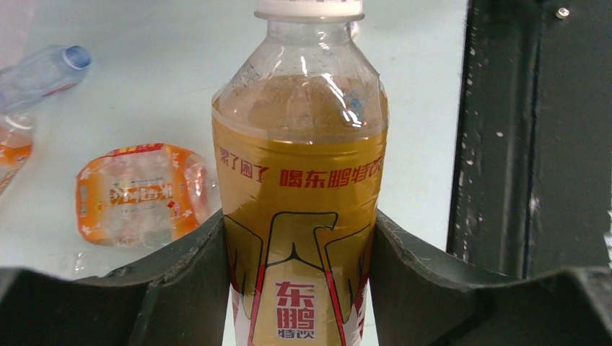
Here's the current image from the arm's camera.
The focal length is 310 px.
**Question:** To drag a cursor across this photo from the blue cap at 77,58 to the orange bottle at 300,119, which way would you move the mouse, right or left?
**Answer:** right

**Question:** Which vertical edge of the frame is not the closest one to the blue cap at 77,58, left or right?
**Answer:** right

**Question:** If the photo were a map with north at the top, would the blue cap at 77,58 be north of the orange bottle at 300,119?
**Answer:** yes

